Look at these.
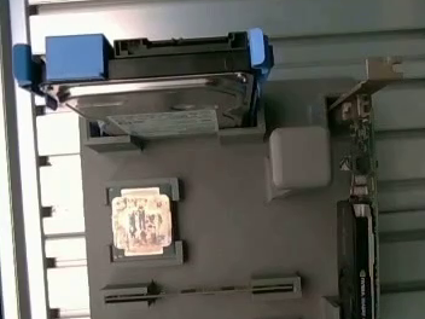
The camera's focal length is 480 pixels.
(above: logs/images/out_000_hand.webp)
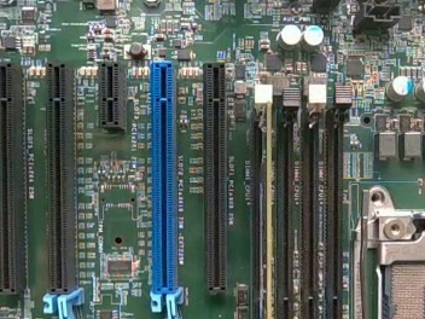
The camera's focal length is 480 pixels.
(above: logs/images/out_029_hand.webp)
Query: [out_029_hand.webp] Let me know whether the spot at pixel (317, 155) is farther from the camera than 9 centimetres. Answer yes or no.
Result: yes
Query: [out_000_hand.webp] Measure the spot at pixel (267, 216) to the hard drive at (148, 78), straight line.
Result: My estimate is 17.2 centimetres.
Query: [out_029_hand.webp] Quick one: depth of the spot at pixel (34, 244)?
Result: That's 19.7 centimetres.
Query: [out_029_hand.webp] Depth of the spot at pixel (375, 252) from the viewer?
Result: Depth: 19.3 centimetres.
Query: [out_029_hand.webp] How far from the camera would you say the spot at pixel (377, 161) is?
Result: Estimated at 19.7 centimetres.
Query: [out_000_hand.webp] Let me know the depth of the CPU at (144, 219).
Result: About 35.0 centimetres.
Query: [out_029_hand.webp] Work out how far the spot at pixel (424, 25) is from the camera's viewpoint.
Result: That's 20.1 centimetres.
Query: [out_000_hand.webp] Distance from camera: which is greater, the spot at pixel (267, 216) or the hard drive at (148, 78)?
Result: The spot at pixel (267, 216) is farther.
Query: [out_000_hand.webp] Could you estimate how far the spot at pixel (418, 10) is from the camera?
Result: 37.8 centimetres from the camera.
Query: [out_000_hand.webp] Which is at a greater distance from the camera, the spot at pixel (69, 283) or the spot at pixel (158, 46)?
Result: I think the spot at pixel (69, 283).
